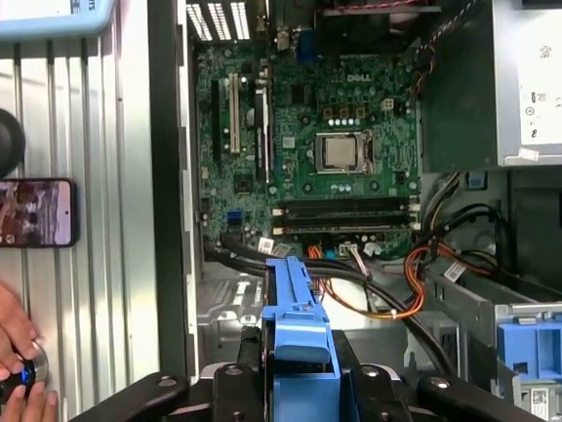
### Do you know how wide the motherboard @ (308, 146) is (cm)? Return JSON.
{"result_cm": 24}

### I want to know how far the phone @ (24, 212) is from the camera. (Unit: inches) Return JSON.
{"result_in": 17}

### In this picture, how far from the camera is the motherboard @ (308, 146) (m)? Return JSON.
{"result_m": 0.43}

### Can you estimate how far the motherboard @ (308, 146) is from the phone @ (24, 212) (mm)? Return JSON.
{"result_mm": 333}

